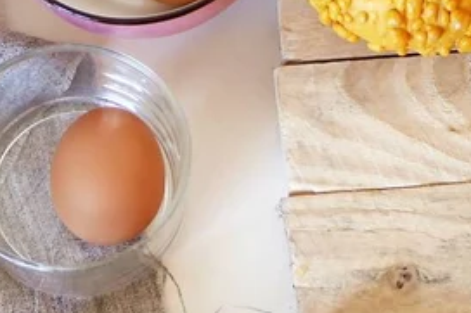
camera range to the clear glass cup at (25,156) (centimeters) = 77
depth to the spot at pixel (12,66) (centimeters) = 75
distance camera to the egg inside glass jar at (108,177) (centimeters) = 71
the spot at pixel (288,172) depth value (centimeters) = 74
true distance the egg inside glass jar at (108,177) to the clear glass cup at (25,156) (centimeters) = 7
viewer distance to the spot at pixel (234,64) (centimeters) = 77
